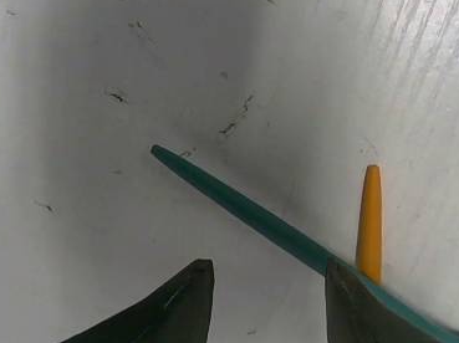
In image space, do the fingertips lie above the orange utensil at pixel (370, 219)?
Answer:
Nope
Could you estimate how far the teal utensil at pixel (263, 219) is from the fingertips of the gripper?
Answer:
Around 21 millimeters
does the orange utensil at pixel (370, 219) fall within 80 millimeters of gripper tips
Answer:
Yep
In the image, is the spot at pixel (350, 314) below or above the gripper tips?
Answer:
Below
